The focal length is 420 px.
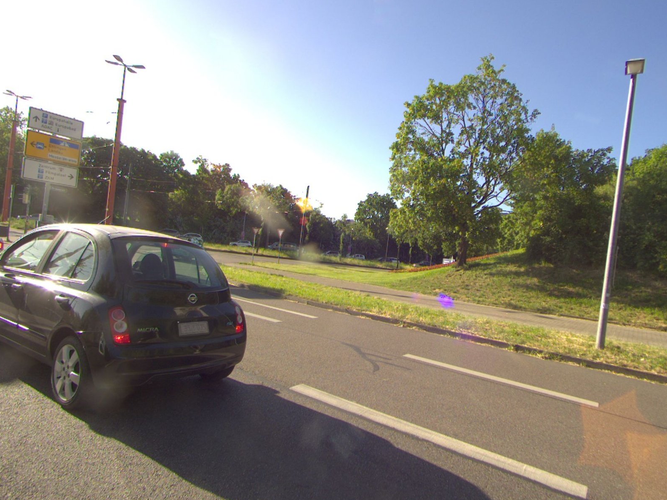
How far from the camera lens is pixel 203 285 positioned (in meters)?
4.17

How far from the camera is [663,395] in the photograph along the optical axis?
6.51m

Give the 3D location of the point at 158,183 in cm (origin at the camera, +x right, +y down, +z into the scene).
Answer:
(-2720, -988, 6686)

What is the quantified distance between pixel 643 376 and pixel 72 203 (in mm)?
77300

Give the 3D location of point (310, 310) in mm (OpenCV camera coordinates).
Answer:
(-610, 1617, 11508)

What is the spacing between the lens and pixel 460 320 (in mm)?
11639

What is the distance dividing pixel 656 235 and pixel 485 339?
13.1m

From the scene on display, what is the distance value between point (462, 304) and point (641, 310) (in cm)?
637

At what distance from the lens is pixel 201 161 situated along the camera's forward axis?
7721 cm

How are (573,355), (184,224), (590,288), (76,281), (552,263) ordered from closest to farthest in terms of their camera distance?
(76,281) < (573,355) < (590,288) < (552,263) < (184,224)

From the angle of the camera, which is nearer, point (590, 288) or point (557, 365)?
point (557, 365)

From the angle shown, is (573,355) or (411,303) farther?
(411,303)

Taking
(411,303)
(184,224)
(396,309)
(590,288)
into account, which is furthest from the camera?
(184,224)

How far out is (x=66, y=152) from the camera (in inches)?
844

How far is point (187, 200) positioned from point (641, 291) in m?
69.5

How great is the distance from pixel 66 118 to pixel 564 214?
24.9 m

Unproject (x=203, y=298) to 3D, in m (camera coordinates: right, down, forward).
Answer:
(-1.23, 0.45, 4.04)

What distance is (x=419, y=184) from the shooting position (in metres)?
20.0

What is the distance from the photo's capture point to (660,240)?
17.1m

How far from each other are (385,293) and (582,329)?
8.43 meters

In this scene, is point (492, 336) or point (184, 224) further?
point (184, 224)

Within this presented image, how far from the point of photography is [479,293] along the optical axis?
19.0 m

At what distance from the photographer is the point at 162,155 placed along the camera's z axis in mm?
76682
